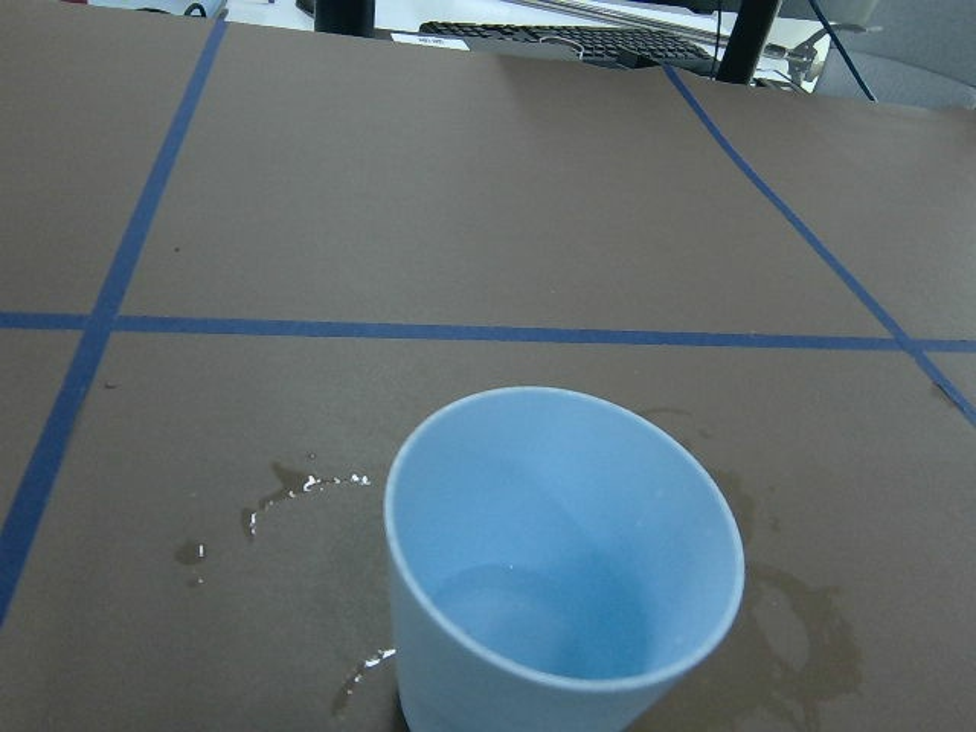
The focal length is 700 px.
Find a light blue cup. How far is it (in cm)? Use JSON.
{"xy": [565, 459], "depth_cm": 18.6}
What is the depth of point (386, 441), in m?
0.27
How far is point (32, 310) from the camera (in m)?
0.29
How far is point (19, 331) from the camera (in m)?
0.28
